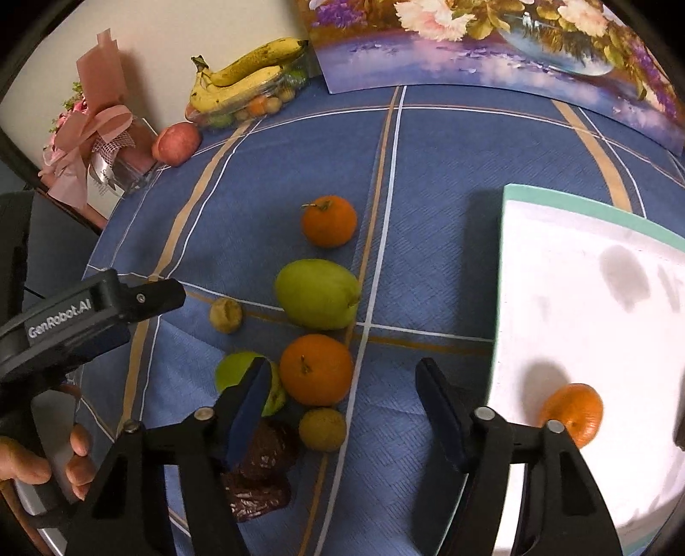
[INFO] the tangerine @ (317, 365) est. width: 3.8 cm
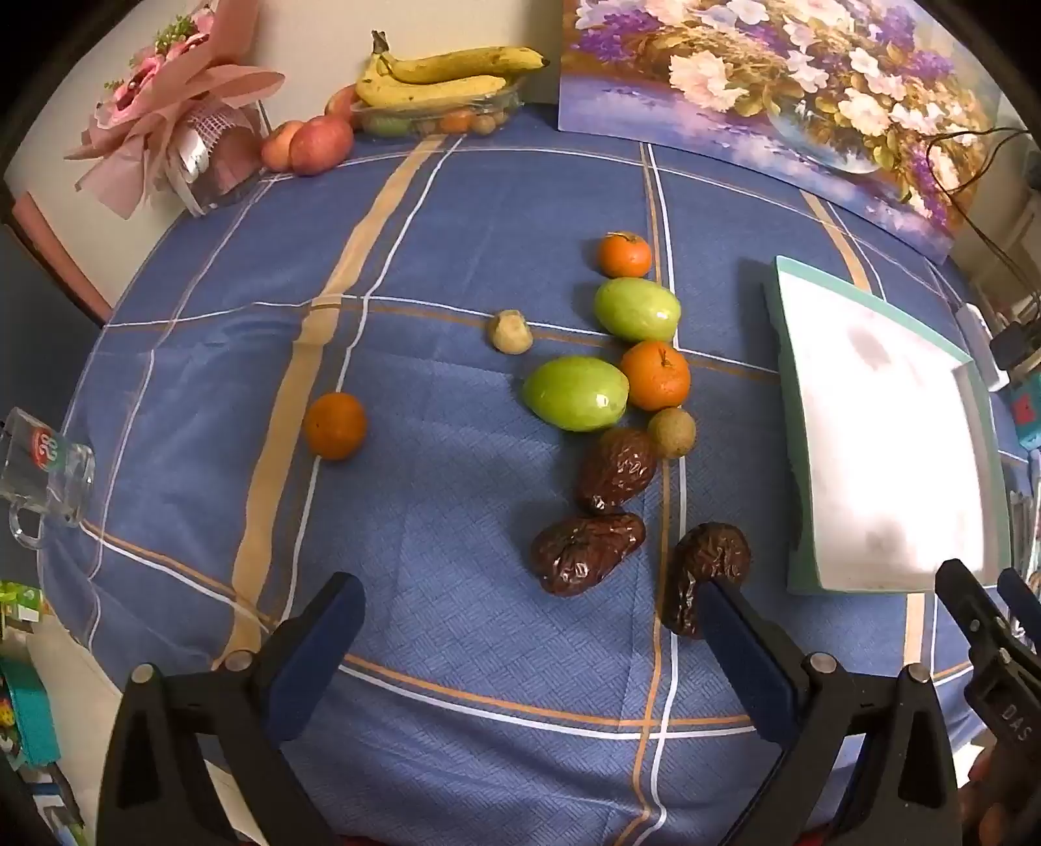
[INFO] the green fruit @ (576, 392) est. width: 3.7 cm
